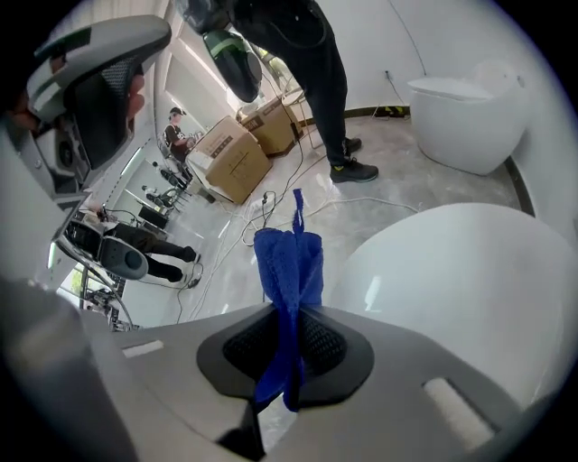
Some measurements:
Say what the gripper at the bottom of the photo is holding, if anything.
A blue cloth
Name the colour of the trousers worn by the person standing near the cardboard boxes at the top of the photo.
Black
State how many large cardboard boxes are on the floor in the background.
There are two large cardboard boxes.
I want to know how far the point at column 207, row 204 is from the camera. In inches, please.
about 74.5 inches
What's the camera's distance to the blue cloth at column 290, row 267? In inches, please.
about 3.9 inches
